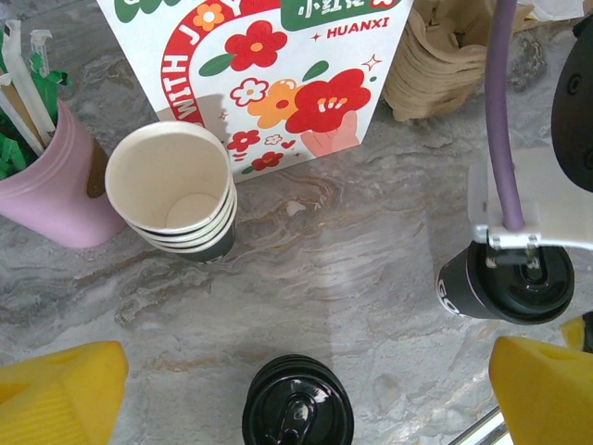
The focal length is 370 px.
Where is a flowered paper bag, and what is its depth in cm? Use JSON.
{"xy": [283, 78], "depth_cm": 30.4}
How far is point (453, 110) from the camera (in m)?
0.486
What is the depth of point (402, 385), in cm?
37.3
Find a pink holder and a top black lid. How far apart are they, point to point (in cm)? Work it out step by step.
Pink holder: at (46, 198), depth ≈ 29.2 cm
Top black lid: at (297, 405), depth ≈ 30.5 cm
Gap in the image plane ≈ 26.8 cm
Depth gap = 30.5 − 29.2 = 1.3 cm
Total distance = √(gap in the image plane² + depth gap²) = √(26.8² + 1.3²) = 26.8 cm
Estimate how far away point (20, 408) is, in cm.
6.1
